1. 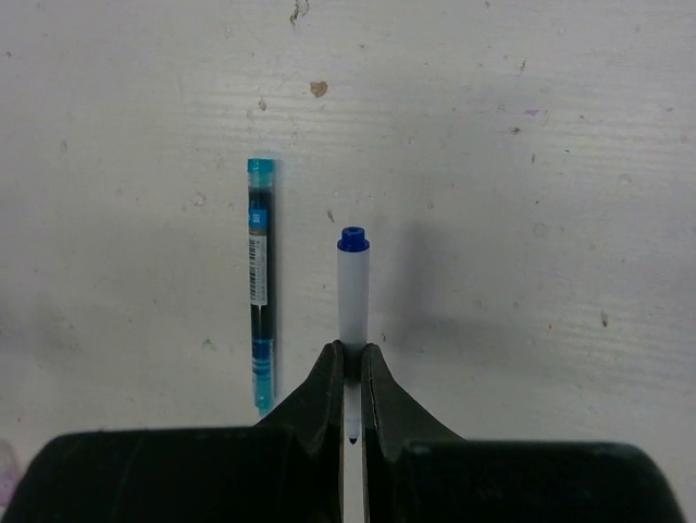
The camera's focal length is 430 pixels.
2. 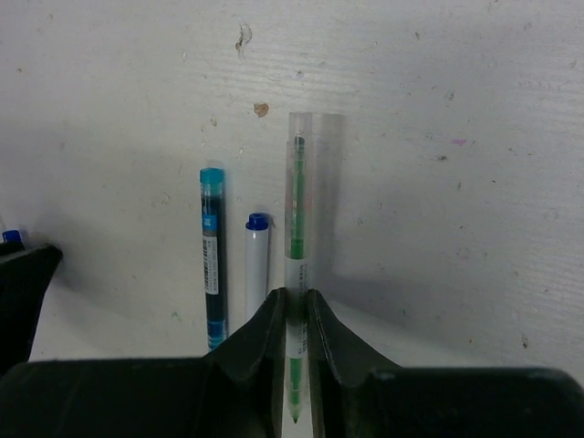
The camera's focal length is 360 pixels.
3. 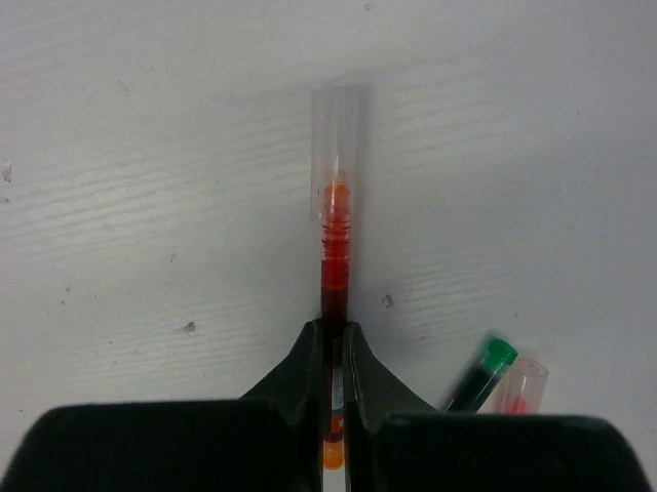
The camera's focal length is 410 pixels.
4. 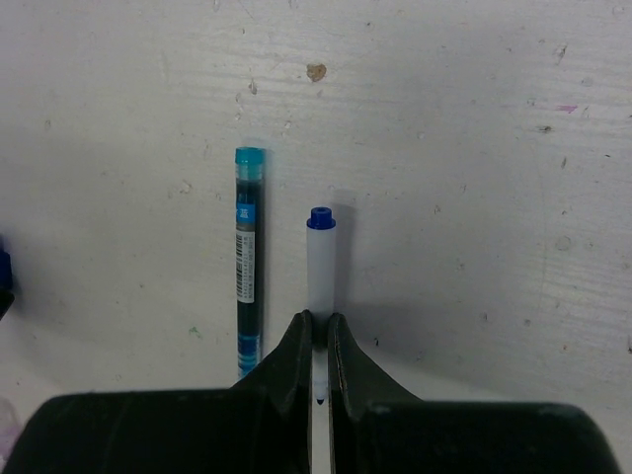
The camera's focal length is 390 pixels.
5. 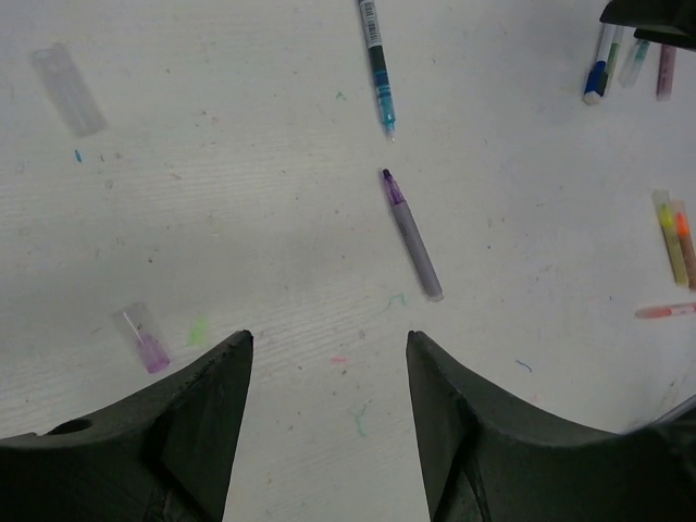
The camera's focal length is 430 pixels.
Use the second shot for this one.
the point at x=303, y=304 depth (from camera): 14 centimeters
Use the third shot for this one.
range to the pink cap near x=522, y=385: 15 centimeters
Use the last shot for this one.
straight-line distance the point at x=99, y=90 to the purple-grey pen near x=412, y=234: 21 centimeters
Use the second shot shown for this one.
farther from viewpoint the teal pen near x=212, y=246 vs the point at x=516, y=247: the teal pen near x=212, y=246
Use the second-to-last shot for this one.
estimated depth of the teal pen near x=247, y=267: 15 centimeters
